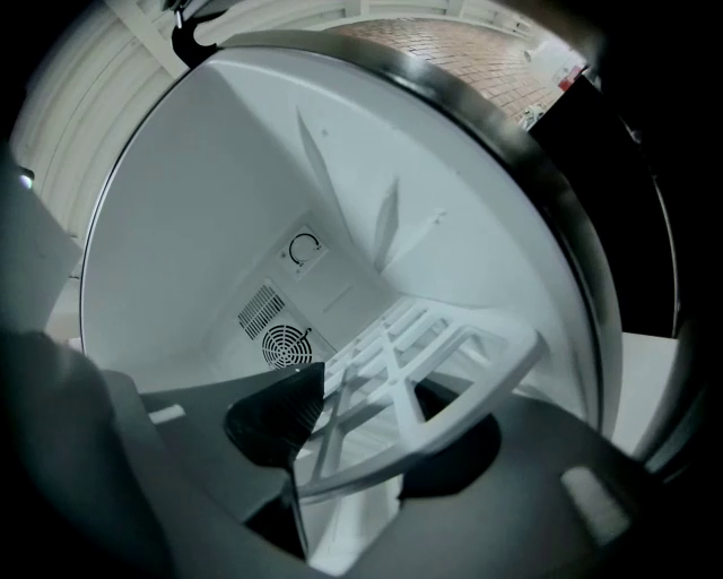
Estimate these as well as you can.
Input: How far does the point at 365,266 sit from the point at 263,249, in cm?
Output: 15.3 centimetres.
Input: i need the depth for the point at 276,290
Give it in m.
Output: 0.241 metres.
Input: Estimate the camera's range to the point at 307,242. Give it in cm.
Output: 23.7 centimetres.
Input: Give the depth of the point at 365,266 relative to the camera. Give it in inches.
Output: 9.0 inches.
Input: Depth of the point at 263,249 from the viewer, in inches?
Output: 9.1 inches.
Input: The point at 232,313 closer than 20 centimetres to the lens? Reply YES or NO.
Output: NO.
